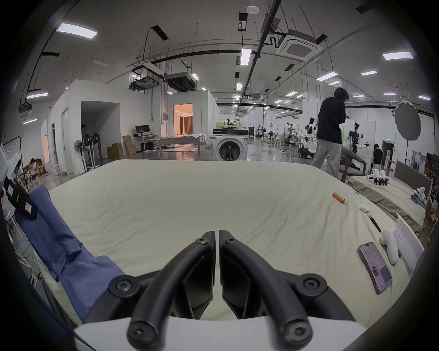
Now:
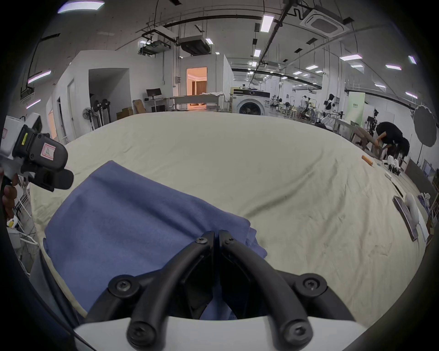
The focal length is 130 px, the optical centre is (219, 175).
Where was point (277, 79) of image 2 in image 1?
[260, 110]
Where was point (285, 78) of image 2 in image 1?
[268, 107]
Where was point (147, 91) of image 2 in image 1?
[136, 127]
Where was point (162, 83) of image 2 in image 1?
[150, 119]
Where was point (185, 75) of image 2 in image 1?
[172, 112]
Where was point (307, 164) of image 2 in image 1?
[240, 236]
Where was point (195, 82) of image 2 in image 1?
[182, 118]
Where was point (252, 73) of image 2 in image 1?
[236, 105]
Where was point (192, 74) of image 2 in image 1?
[180, 110]
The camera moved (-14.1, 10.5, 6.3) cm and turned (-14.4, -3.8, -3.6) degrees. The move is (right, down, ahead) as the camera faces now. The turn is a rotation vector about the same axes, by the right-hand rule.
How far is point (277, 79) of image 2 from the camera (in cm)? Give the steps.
Same point in image 1: (260, 110)
Lens distortion: too large to triangulate
Depth by eye ≈ 571.1 cm
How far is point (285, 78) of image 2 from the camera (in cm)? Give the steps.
Same point in image 1: (268, 107)
Lens distortion: too large to triangulate
Depth by eye ≈ 553.7 cm
